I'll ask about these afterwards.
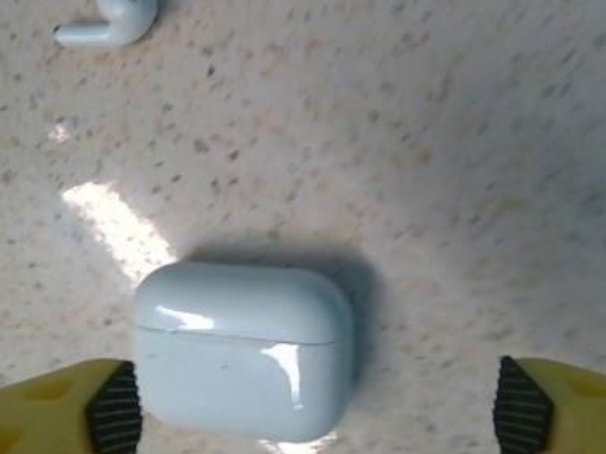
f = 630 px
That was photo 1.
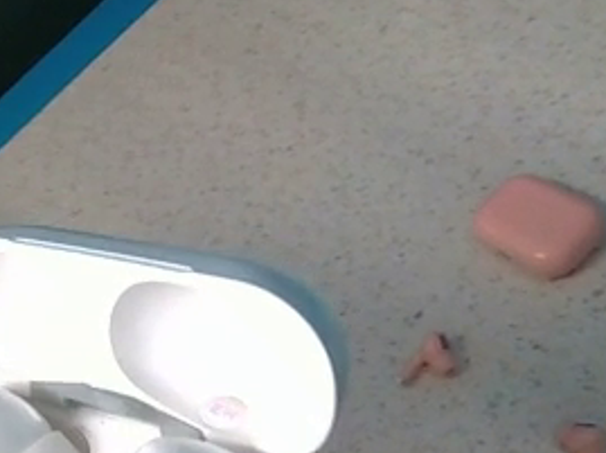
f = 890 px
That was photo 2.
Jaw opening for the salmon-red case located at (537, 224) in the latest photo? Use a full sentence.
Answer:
Width-wise, the salmon-red case located at (537, 224) in the latest photo comes in at 5.6 cm.
